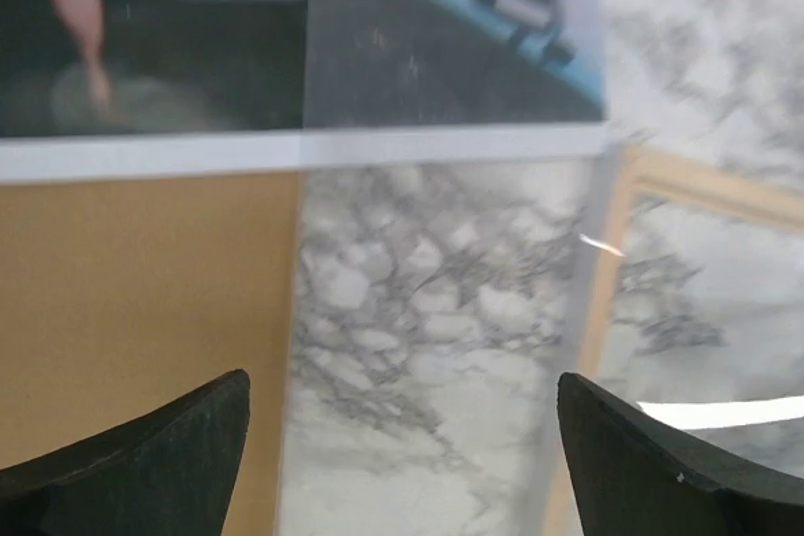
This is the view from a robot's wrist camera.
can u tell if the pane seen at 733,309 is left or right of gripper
Right.
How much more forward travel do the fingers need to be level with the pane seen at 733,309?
15.1cm.
